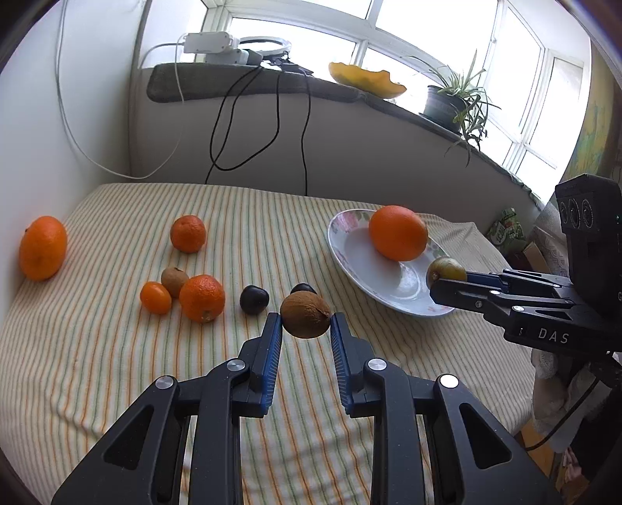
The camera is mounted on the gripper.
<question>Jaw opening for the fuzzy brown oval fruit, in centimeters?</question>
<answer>2.6</answer>
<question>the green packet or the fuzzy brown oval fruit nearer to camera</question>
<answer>fuzzy brown oval fruit</answer>
